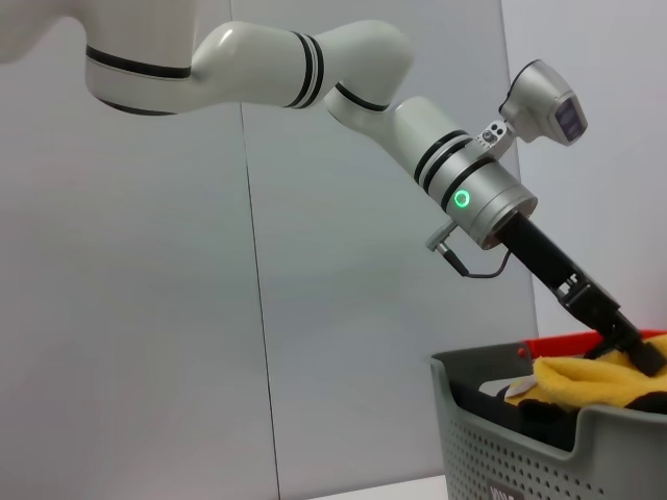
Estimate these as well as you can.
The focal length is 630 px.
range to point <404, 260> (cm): 86
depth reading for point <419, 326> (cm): 86
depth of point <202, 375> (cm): 78
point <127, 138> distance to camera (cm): 77
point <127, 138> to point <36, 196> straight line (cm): 12
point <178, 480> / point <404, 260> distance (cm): 40
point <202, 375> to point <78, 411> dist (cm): 14
